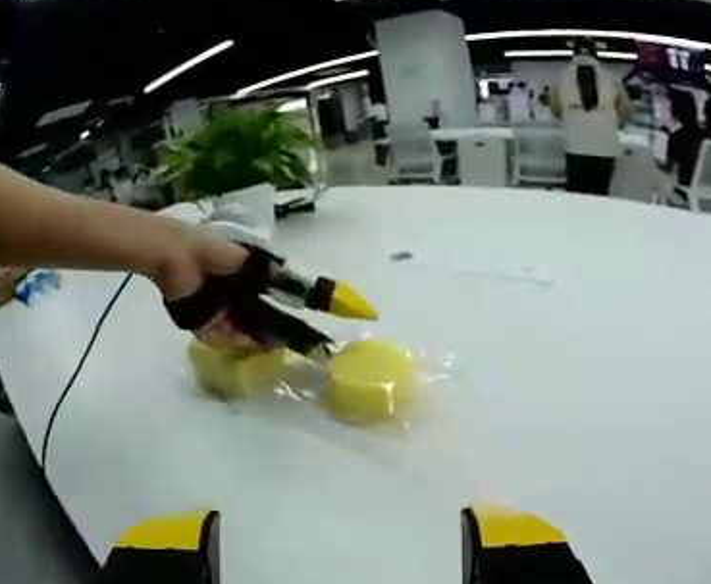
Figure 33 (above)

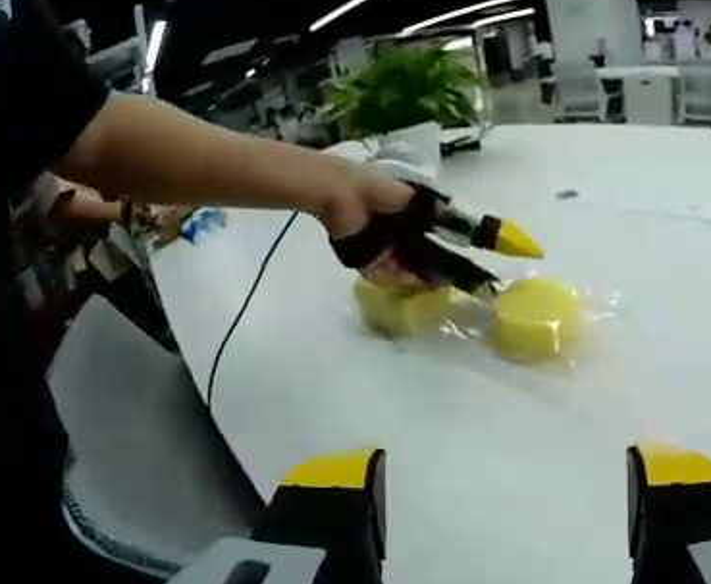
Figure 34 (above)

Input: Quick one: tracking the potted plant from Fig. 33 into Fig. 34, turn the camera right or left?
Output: right
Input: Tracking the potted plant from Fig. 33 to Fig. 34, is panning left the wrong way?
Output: yes
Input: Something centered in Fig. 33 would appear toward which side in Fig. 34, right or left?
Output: right
